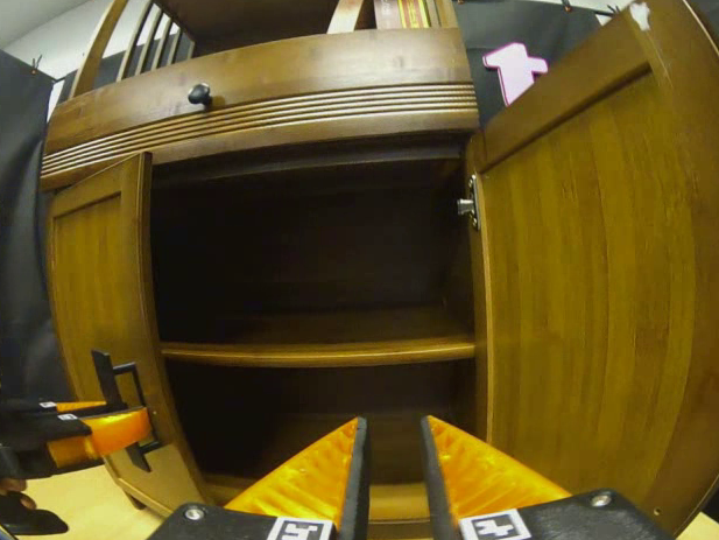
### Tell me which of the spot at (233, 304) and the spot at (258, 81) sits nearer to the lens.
the spot at (258, 81)

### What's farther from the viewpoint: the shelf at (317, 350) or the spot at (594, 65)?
The shelf at (317, 350) lies farther out.

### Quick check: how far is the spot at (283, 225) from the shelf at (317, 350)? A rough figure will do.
About 44 cm, straight-line.

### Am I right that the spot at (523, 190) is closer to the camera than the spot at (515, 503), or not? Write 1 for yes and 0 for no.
0

